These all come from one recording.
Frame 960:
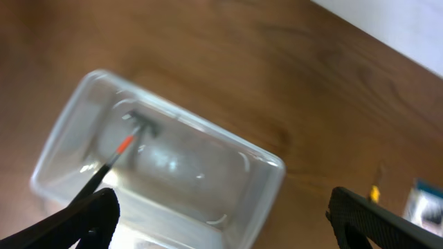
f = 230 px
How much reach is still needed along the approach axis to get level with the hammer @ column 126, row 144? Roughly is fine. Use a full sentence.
The fingertips would draw level with the hammer @ column 126, row 144 after a forward move of 0.28 m.
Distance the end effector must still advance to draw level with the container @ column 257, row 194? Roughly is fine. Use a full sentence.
The approach depth from the fingertips to the container @ column 257, row 194 is about 0.27 m.
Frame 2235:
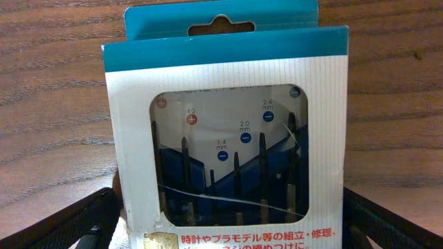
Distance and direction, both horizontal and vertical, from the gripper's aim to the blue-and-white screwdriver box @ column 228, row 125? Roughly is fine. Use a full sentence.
The planar move that aligns the end effector with the blue-and-white screwdriver box @ column 228, row 125 is 0.00 m right and 0.04 m up.
